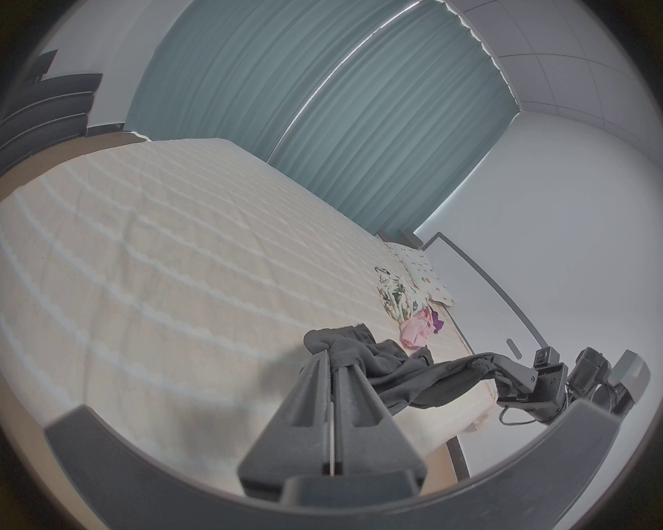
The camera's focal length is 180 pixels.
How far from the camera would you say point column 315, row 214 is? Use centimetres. 91.2
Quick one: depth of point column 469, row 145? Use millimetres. 1379
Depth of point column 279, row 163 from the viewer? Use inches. 55.2
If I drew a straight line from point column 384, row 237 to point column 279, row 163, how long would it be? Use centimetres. 128.9
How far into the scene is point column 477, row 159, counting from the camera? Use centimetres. 147.4
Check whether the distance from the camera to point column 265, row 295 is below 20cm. no
